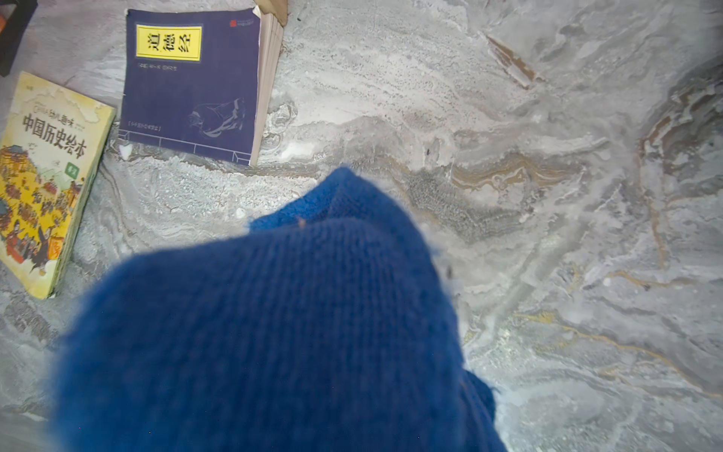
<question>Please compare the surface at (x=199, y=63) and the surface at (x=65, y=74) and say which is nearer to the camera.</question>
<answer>The surface at (x=199, y=63) is in front.</answer>
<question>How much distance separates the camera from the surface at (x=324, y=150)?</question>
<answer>Maybe 23.6 centimetres.</answer>
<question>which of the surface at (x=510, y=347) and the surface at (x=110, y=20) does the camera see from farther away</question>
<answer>The surface at (x=110, y=20), it's more distant.</answer>
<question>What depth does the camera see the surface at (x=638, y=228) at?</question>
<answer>About 17.0 centimetres from the camera.</answer>
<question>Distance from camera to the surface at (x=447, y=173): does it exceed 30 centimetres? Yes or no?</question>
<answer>no</answer>
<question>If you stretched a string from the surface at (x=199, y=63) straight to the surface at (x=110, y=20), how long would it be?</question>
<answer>Estimated: 19.4 centimetres.</answer>
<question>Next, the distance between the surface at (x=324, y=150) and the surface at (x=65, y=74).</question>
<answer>I get 40.6 centimetres.</answer>
